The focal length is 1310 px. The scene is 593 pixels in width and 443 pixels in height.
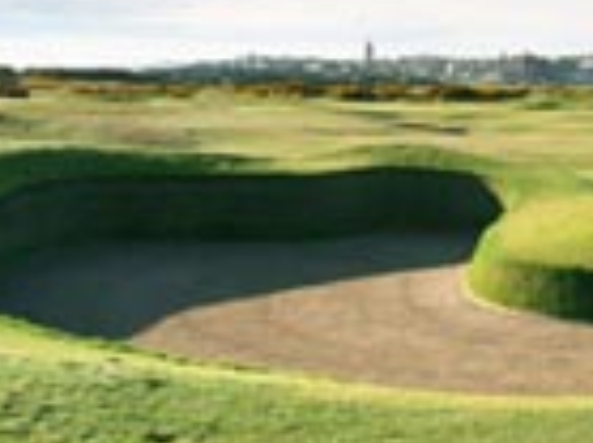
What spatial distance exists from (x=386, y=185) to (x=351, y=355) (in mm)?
12922

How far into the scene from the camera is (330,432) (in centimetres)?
1236

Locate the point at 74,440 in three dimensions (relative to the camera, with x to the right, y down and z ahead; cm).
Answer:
(-193, 197, 1227)

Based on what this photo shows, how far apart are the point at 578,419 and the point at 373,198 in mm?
22075

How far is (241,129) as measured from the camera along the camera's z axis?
5344 cm

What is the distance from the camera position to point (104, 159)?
34833 mm

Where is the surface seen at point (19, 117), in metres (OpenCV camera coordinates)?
(-11.98, -4.69, 60.33)

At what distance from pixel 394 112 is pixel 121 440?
2370 inches

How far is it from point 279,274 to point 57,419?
16.9 meters

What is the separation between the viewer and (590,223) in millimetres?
27067

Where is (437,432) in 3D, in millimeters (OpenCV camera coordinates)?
(1352, 1962, 12188)

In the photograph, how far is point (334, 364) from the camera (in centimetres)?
2171

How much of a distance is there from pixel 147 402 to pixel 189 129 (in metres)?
39.8

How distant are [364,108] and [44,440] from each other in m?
65.4

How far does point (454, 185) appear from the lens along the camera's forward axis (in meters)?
34.6

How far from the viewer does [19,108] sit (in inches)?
2552

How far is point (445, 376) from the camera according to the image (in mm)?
20454

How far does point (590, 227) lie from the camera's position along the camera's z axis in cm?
2661
